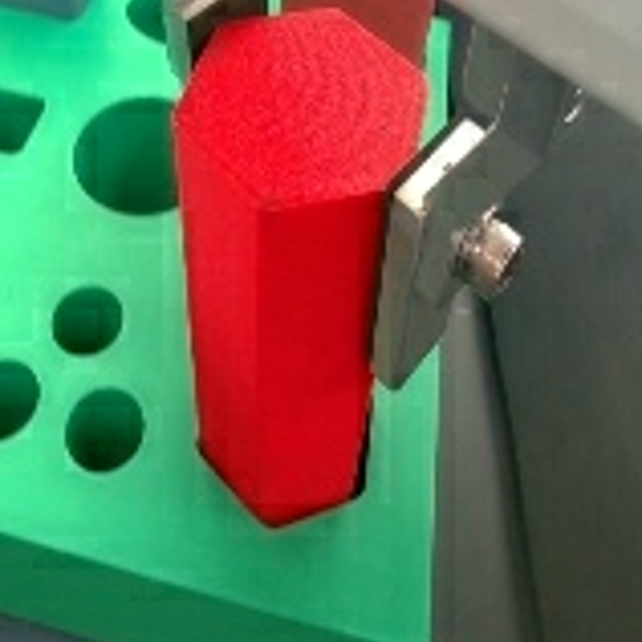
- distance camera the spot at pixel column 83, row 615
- Its depth is about 0.180 m.
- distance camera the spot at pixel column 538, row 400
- Its depth is about 0.246 m.
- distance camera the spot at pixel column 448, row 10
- Its depth is about 0.402 m.
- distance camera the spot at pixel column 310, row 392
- Its depth is about 0.150 m.
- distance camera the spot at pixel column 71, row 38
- Its depth is about 0.268 m.
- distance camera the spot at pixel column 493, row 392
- Its depth is about 0.266 m.
